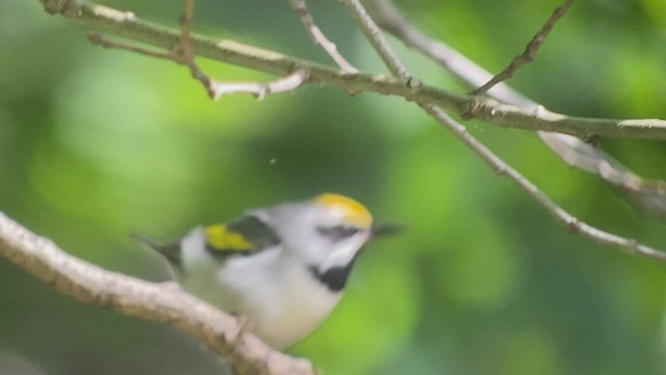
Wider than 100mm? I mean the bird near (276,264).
No
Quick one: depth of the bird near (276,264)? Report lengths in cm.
55.7cm
